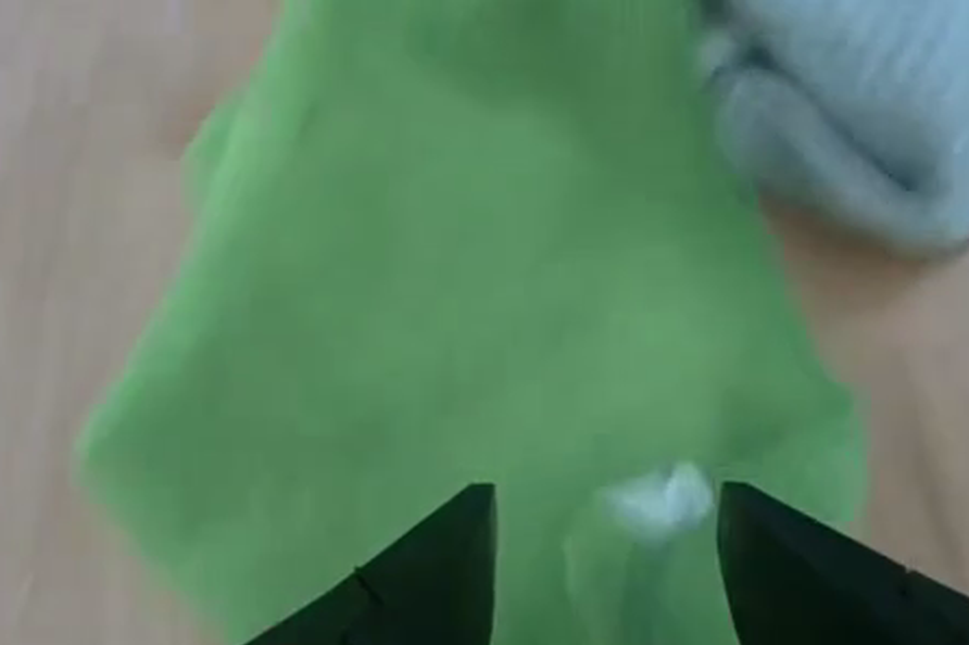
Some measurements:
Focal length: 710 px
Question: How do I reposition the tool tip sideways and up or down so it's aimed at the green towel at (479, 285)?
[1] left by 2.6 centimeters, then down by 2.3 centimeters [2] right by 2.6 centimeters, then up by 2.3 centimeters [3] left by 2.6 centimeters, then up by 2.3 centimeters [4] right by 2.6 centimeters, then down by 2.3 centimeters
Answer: 3

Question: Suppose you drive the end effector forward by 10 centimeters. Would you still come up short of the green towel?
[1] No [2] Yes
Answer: 1

